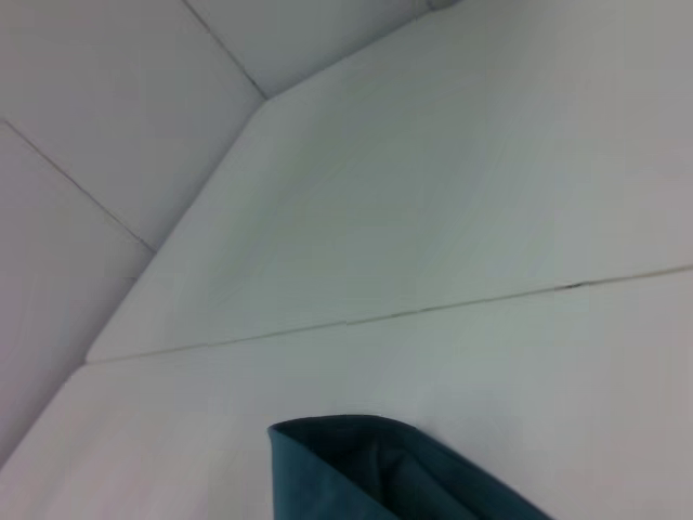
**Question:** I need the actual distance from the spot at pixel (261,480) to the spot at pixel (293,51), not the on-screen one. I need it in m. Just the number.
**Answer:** 0.793

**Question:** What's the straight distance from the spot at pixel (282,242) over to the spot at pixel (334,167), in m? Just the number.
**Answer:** 0.120

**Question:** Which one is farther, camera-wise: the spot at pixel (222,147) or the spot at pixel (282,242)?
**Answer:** spot at pixel (222,147)

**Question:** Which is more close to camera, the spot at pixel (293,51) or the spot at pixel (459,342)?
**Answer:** spot at pixel (459,342)

